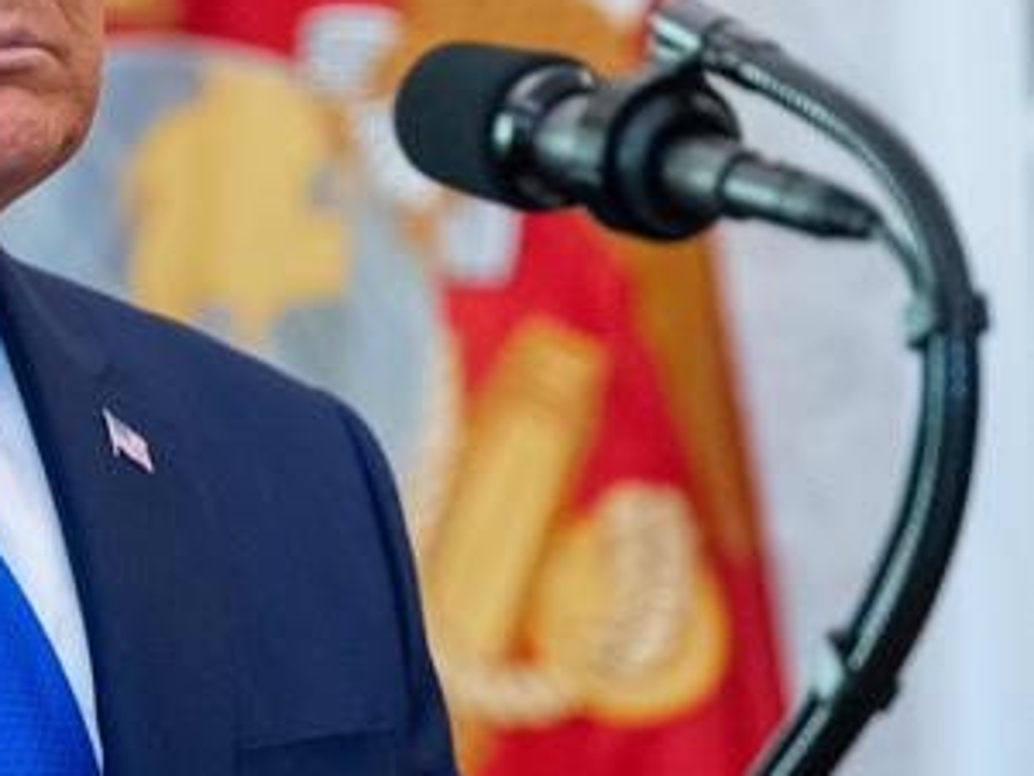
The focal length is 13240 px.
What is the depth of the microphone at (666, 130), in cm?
427.0
